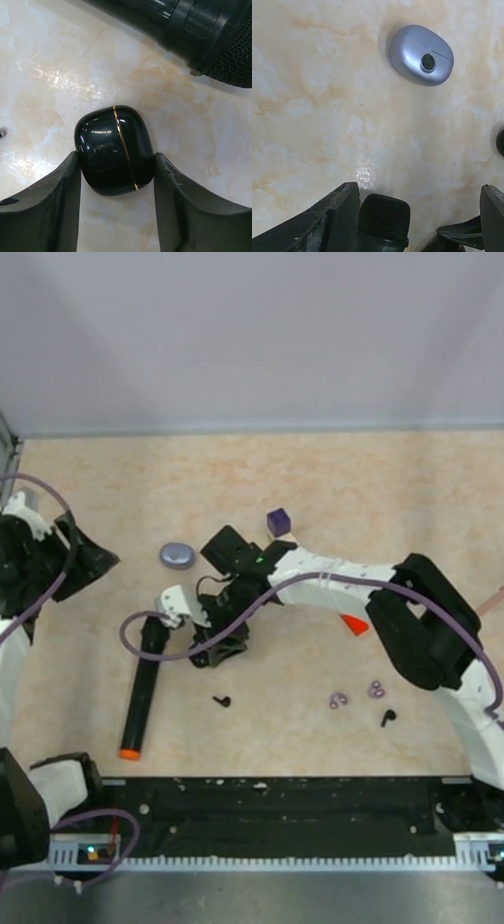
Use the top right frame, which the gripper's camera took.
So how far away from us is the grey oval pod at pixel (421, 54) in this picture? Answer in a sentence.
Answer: That's 304 millimeters.
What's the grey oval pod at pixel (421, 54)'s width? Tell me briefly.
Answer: Around 62 millimeters across.
